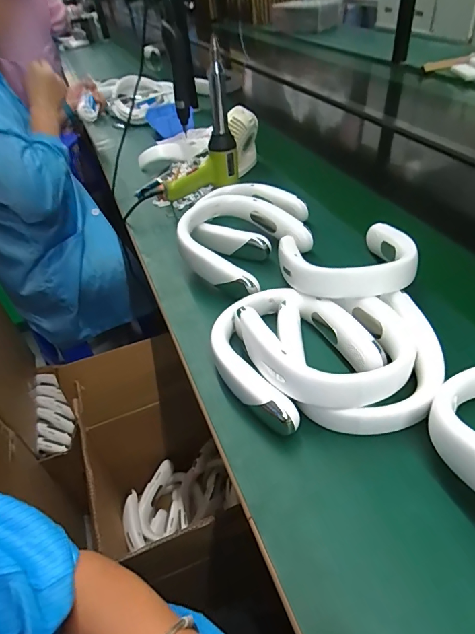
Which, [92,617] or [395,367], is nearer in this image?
[92,617]

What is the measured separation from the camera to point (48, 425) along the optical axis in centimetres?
106.5

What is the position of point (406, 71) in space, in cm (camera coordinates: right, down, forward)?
(59.8, -86.9, 141.8)

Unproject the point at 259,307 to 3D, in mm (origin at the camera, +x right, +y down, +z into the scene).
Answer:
(33, -15, 604)

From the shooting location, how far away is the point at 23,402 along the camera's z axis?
110.7 cm

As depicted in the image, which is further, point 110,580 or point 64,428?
point 64,428

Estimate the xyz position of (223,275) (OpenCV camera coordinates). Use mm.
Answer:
(-22, -65, 632)

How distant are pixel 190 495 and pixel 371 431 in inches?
31.18

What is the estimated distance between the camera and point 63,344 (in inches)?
48.49

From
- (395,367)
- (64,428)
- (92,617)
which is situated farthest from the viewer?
(64,428)

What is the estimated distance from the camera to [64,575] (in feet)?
0.974

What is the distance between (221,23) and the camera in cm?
211.3

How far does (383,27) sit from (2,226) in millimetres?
1822

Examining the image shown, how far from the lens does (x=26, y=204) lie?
0.813 m

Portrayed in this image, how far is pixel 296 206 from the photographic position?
30.54 inches

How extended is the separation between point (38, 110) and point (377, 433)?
917 mm

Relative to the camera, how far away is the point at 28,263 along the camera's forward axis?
0.987 meters

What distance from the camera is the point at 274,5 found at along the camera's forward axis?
1.881m

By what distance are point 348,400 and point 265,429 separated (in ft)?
0.353

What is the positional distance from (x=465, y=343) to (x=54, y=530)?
580 millimetres

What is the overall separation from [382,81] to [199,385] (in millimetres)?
1764

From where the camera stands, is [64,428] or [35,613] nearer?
[35,613]

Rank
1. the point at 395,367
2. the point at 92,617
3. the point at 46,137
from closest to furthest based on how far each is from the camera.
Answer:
the point at 92,617, the point at 395,367, the point at 46,137
